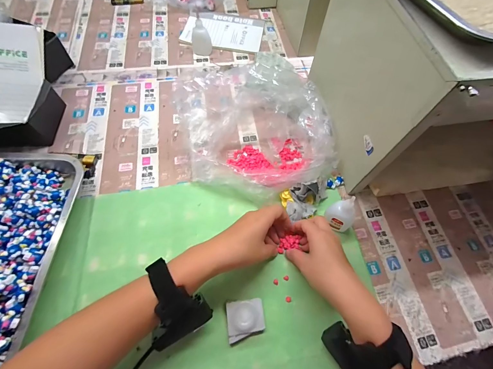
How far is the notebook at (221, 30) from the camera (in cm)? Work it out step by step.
Edges: (184, 25), (261, 38)
Actual size: about 20.1 cm
Apparent size = sqrt((261 - 184)^2 + (38 - 25)^2) = 78 px
Focal length: about 260 px
Depth = focal length * actual size / apparent size = 260 * 20.1 / 78 = 67.0 cm
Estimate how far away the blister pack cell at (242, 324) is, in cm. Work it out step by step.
Edges: (228, 301), (234, 343)
Actual size: about 5.9 cm
Apparent size = sqrt((234 - 228)^2 + (343 - 301)^2) = 42 px
Depth = focal length * actual size / apparent size = 260 * 5.9 / 42 = 36.5 cm
